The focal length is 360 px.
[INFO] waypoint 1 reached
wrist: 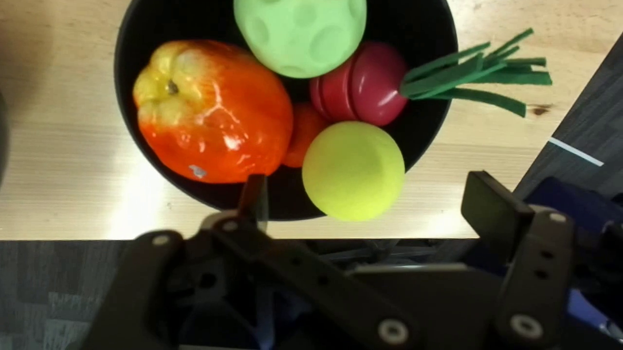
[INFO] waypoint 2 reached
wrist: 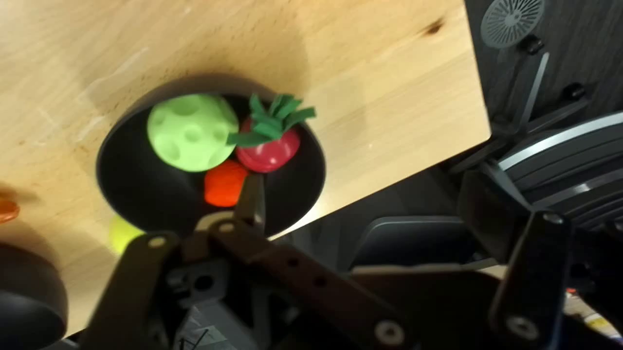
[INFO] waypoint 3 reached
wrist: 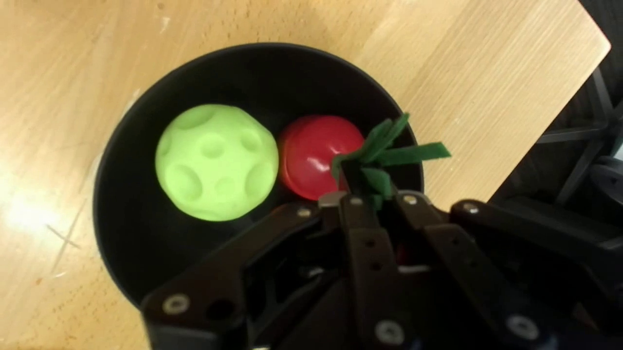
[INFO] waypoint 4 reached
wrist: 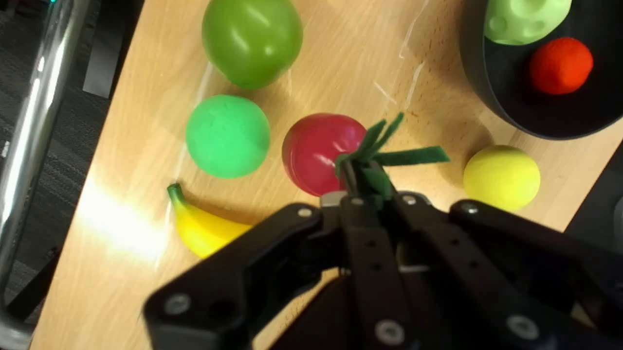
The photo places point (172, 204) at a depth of 29.5 centimetres.
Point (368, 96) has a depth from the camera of 30.2 centimetres.
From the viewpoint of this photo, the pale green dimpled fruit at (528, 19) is 24.8 centimetres away.
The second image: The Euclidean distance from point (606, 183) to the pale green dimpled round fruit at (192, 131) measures 125.4 centimetres.
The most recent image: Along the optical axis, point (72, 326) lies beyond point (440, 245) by 21.6 centimetres.
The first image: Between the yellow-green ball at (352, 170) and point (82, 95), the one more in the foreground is the yellow-green ball at (352, 170).
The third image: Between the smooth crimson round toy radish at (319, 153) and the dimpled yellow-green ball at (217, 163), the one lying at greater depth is the smooth crimson round toy radish.
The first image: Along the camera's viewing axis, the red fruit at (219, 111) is 16.3 centimetres out.
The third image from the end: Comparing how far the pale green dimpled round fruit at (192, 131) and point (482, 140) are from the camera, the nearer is the pale green dimpled round fruit at (192, 131).
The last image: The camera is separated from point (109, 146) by 27.3 centimetres.
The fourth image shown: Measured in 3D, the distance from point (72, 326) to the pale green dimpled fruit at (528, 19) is 43.5 centimetres.
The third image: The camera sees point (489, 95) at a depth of 26.5 centimetres.
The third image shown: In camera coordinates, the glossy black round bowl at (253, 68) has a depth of 17.8 centimetres.
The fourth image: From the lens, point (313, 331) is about 7.6 centimetres away.
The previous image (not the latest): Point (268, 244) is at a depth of 10.2 centimetres.
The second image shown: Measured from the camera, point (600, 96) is 156.5 centimetres away.
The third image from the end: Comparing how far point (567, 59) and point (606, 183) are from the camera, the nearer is point (606, 183).
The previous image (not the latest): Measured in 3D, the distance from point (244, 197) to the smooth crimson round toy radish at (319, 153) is 4.7 centimetres.
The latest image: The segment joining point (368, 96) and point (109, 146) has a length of 20.9 centimetres.
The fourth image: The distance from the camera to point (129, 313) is 31.6 centimetres.
